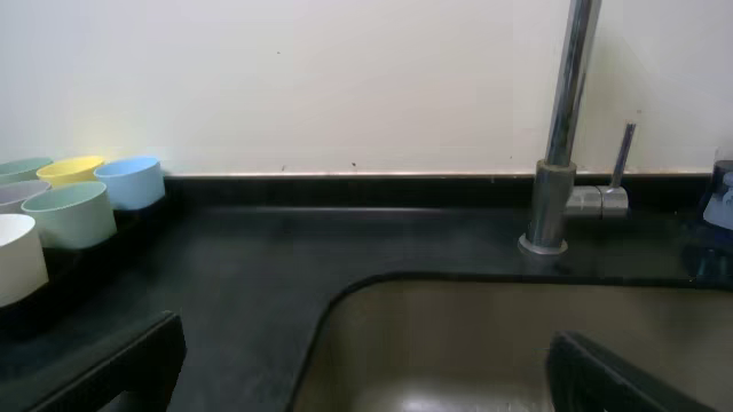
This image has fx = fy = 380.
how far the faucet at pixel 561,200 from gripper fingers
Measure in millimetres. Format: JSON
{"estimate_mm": 347}
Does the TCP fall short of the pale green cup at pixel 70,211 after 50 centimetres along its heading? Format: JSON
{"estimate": false}
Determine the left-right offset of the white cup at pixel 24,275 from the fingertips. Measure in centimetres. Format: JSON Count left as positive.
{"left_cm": 31.0}
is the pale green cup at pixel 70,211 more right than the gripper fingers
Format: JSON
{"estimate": false}
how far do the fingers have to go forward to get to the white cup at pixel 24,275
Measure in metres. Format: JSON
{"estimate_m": 0.188}
